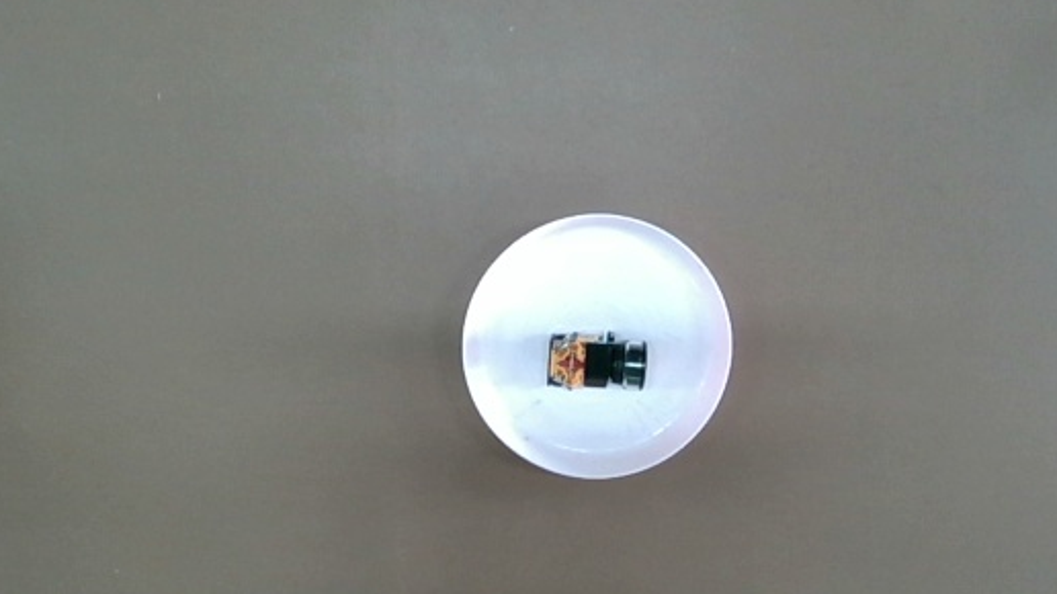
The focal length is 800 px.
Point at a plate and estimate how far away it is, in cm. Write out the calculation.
Pixel: (593, 273)
Endpoints: (463, 346), (730, 346)
Size in the image = 730 - 463 = 267 px
True size ≈ 18.4 cm
Distance = focal length · true size / size in the image = 800 · 18.4 / 267 = 55.1 cm
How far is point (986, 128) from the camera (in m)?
0.535
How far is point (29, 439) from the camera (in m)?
0.578
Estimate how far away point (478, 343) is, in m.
0.553
